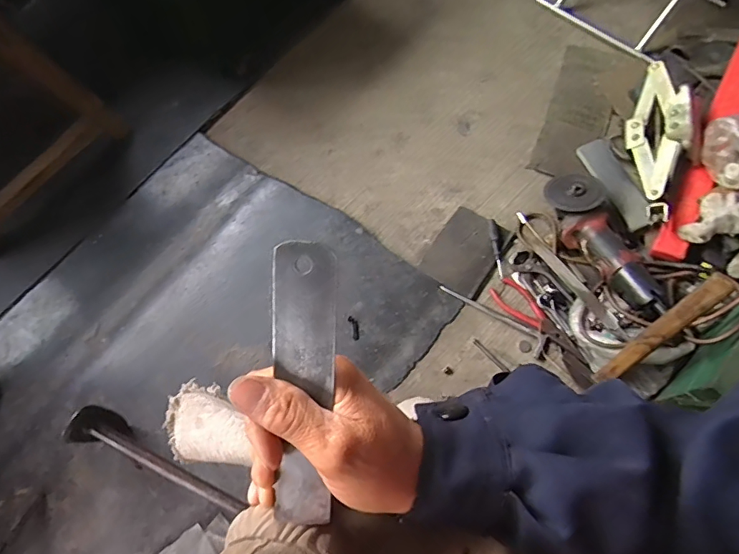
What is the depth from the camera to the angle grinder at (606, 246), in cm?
77.3
